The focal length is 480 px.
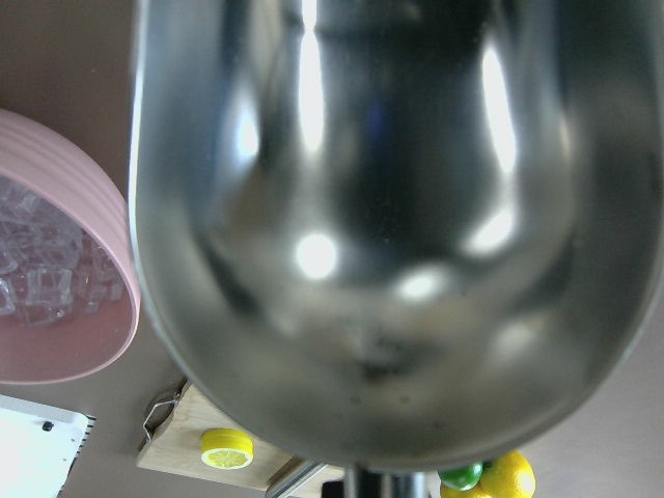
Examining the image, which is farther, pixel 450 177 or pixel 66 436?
pixel 66 436

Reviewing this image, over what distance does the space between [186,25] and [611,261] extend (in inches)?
5.67

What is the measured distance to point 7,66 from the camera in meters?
0.280

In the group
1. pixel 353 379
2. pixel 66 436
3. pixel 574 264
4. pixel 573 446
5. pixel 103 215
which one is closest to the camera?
pixel 353 379

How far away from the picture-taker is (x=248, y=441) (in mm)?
549

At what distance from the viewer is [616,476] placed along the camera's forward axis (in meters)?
0.697

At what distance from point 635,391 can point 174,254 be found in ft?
1.911

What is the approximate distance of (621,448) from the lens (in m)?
0.635

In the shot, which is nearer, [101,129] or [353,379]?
[353,379]

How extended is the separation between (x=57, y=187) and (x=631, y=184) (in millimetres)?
243

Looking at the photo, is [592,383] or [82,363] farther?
[82,363]

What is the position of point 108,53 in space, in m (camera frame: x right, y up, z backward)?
(-0.130, 0.112, -0.276)

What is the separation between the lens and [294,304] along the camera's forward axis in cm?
13.5

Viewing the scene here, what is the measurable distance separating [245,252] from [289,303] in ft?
0.067

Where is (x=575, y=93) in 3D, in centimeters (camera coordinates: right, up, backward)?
(7.5, 4.8, -14.9)

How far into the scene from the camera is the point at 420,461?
11.0cm

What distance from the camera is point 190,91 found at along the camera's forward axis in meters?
0.143

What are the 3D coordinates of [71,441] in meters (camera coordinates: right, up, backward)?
(-0.309, -0.229, -0.564)

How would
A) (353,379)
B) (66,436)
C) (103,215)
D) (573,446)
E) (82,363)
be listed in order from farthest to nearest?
(573,446) > (66,436) > (82,363) > (103,215) > (353,379)

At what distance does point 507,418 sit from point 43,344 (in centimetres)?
34.4

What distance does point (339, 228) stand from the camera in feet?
0.480

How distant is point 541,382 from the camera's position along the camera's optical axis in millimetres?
129

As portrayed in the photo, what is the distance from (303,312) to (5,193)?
213 mm
